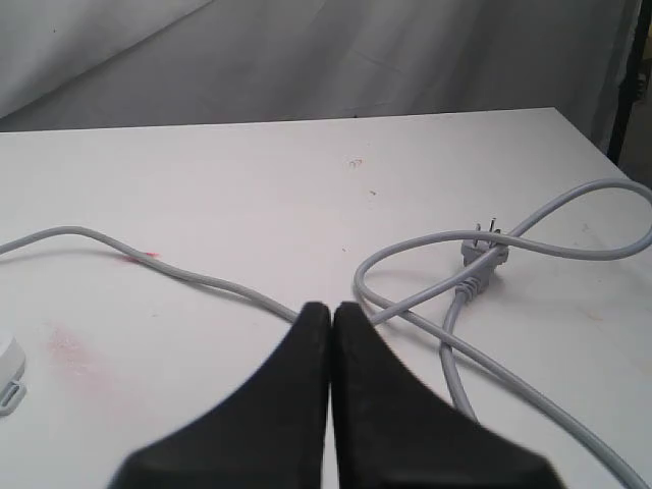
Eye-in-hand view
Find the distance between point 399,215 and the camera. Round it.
The camera is 19 in from point 399,215.
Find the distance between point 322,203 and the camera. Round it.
The camera is 19 in from point 322,203.
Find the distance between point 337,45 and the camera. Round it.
The camera is 33 in from point 337,45.
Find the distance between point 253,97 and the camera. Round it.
The camera is 35 in from point 253,97.
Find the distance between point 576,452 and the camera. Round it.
The camera is 11 in from point 576,452.
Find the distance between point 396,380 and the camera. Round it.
The camera is 3 in from point 396,380.
